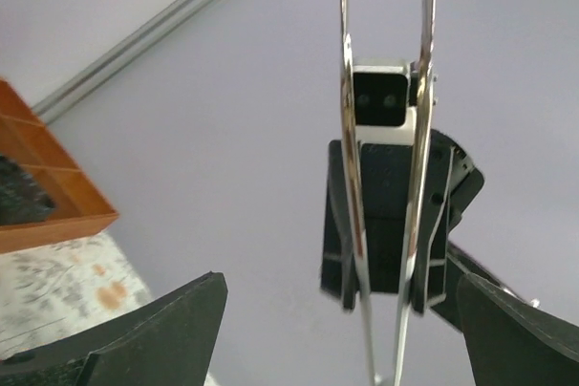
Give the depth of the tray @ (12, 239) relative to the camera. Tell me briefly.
Depth: 16.8 inches.

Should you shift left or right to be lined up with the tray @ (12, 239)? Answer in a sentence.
For the tray @ (12, 239), it's left.

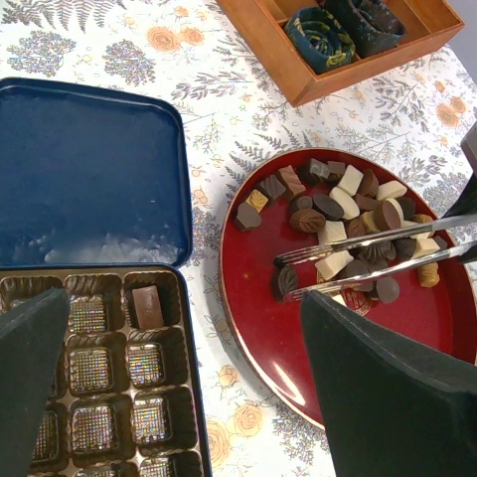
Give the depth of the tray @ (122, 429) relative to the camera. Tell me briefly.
Depth: 12.3 inches.

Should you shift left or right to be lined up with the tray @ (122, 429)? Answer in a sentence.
For the tray @ (122, 429), it's left.

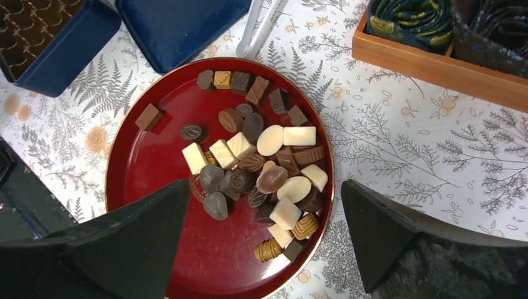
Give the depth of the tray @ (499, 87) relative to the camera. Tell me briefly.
Depth: 9.6 inches.

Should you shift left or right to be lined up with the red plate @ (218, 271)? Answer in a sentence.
For the red plate @ (218, 271), it's left.

